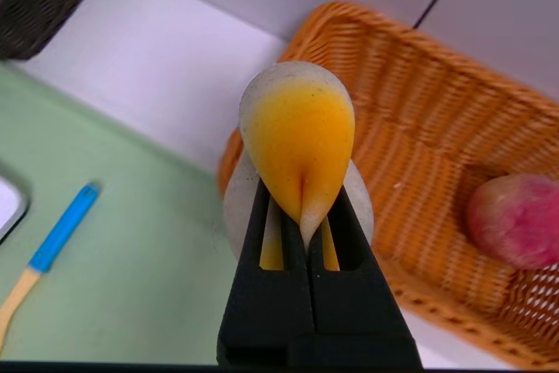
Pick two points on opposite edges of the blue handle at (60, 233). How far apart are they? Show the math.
True size ≈ 7.8 cm
Opposite edges: (36, 270), (94, 183)
Size in pixels = √((94 - 36)² + (270 - 183)²) = 105 px
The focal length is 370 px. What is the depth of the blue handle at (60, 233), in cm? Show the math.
Distance = focal length × true size / size in pixels = 370 × 7.8 / 105 = 27.5 cm
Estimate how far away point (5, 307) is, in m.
0.280
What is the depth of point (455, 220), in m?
0.329
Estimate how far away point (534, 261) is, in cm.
26.8
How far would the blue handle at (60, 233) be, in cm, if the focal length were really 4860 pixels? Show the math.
Distance = focal length × true size / size in pixels = 4860 × 7.8 / 105 = 361.0 cm
